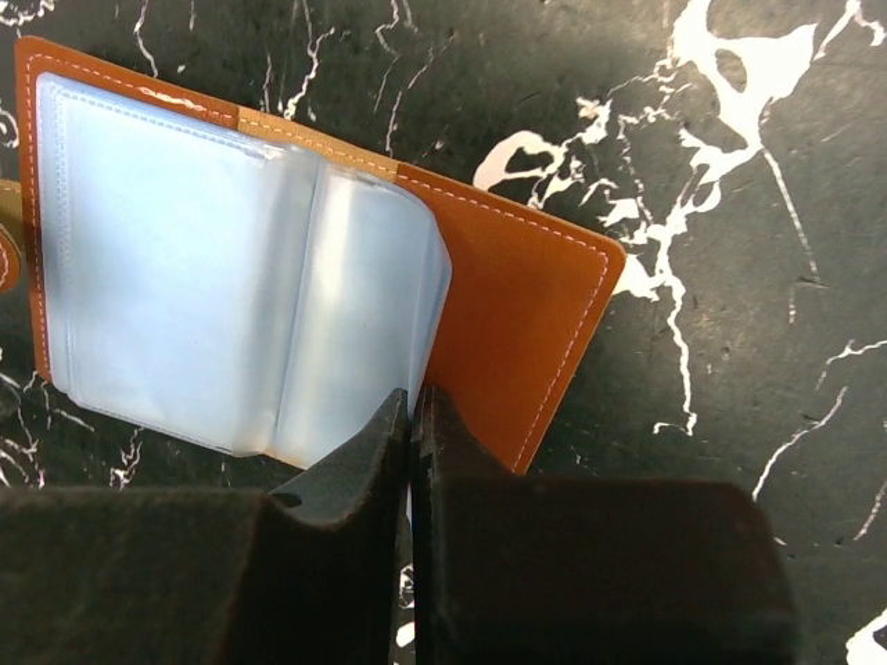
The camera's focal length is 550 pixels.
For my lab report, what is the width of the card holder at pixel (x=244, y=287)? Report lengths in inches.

about 4.4 in

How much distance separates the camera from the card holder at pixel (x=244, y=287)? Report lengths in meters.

about 0.147 m

